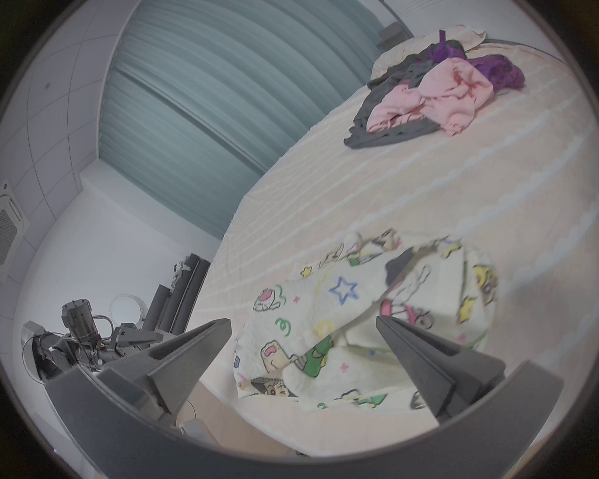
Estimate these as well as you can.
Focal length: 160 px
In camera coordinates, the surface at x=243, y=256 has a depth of 23.3 inches.
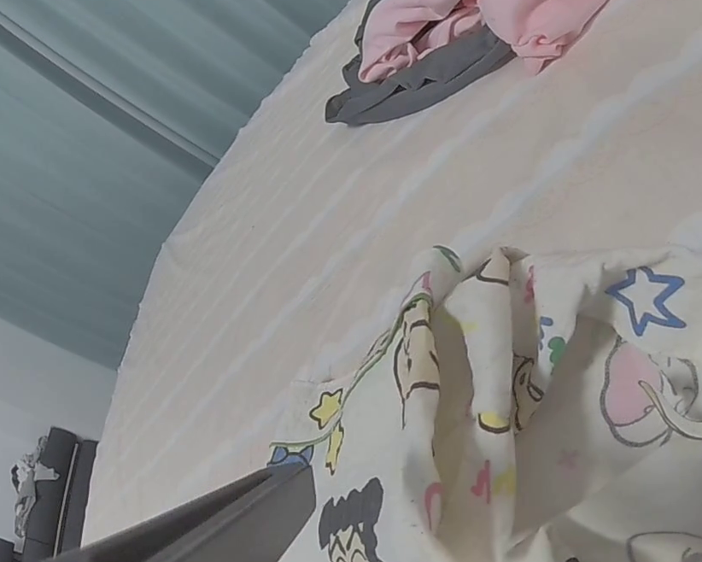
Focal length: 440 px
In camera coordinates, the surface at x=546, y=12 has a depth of 8.0 inches.
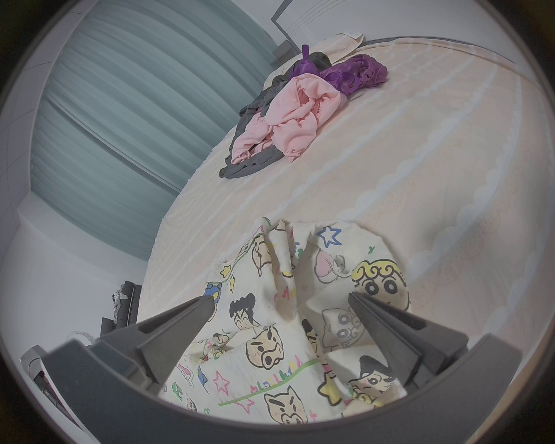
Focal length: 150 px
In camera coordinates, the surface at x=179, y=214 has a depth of 28.8 inches.
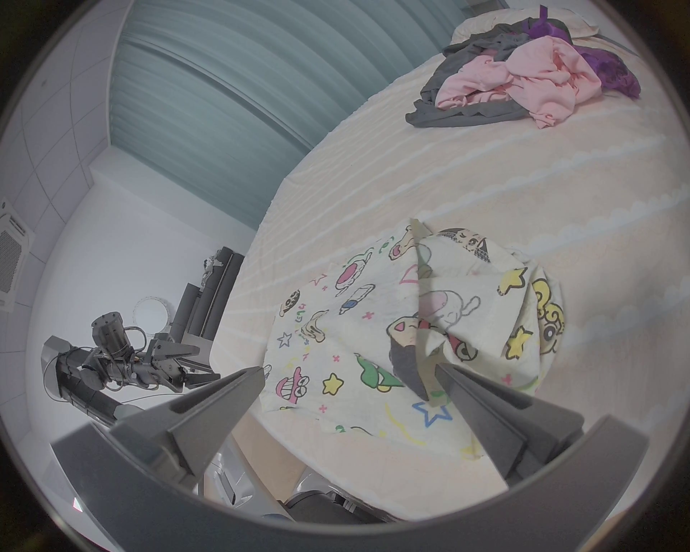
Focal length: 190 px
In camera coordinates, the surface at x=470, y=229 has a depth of 6.4 inches.
